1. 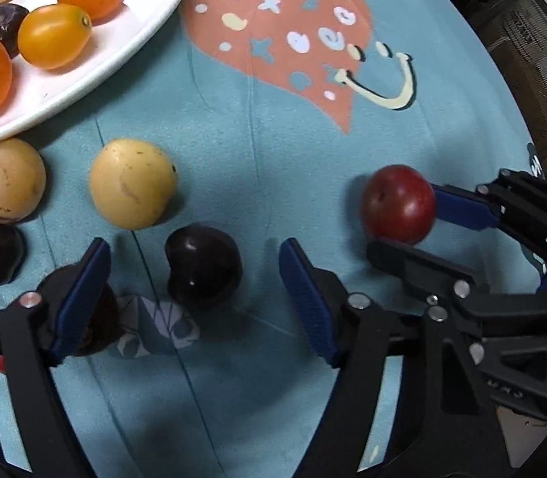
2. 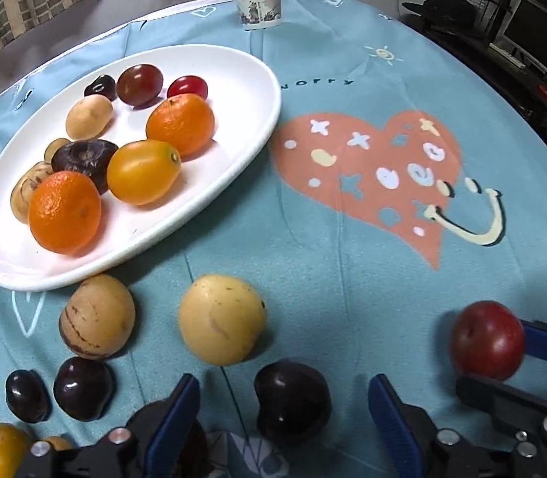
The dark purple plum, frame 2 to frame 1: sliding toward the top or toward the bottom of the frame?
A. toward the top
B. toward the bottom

A

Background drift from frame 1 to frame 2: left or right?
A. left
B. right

B

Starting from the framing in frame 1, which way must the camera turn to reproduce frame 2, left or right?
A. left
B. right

A

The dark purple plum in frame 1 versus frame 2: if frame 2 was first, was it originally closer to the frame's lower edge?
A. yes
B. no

A

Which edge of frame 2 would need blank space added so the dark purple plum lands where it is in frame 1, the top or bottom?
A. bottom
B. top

A

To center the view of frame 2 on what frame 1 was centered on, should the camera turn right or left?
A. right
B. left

A

